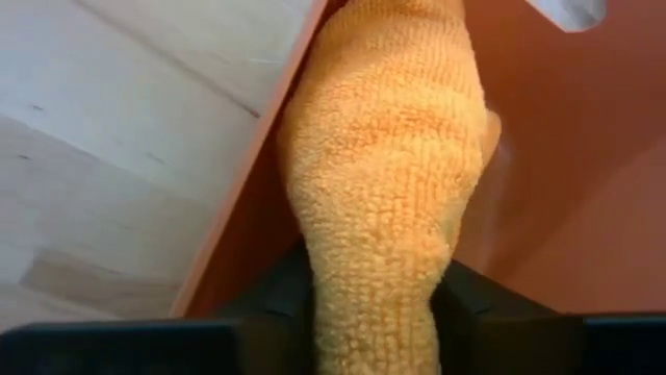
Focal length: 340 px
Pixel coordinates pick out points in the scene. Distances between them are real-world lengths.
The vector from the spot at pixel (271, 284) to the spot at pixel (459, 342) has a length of 3.8 cm.
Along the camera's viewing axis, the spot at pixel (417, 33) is 9.3 cm out.
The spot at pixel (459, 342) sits 6.4 cm from the camera.
